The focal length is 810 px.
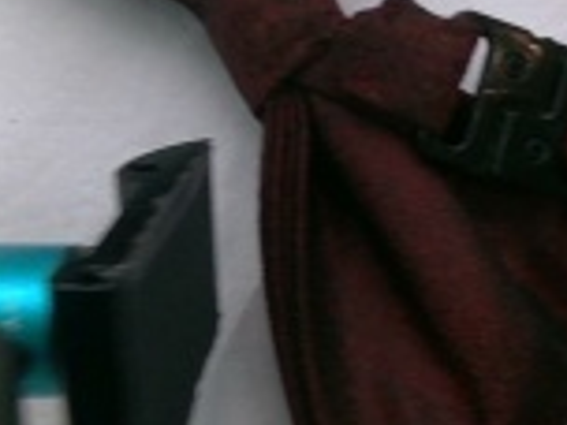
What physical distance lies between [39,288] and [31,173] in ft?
0.155

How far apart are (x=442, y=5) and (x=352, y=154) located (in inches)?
1.34

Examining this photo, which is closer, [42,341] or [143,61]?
[42,341]

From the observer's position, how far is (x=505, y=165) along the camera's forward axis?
0.098m

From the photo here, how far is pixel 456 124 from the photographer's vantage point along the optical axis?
0.321 ft

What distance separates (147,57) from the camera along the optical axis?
121mm

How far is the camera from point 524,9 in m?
0.117

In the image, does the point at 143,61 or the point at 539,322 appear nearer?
the point at 539,322

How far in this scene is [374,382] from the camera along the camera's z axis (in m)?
0.099

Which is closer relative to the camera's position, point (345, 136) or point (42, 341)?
point (42, 341)

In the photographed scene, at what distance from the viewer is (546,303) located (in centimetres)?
9.8

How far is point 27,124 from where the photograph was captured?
12.1 centimetres

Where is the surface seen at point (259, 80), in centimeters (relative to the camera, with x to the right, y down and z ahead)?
(-0.3, -1.7, 10.3)

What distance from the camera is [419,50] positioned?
0.095 metres

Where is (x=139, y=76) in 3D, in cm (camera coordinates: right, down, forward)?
(-2.1, -2.0, 12.0)

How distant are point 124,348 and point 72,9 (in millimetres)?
69

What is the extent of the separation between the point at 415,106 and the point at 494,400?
3.6cm

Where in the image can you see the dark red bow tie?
[412,277]
